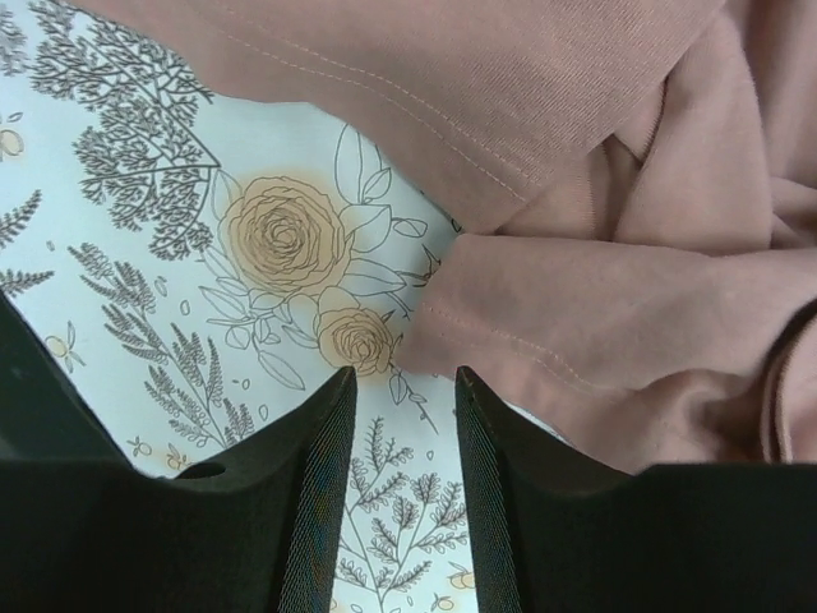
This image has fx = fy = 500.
1. Work out how far left or right the pink cloth at (617,147) is from the claw.
1. right 2 inches
2. left 2 inches
1
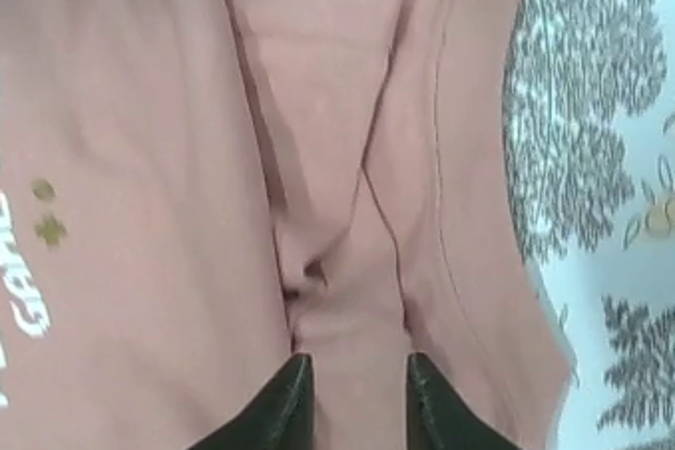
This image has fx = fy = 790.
2. Work out how far left or right the pink cloth at (208,156) is from the claw.
1. left 2 inches
2. right 2 inches
1
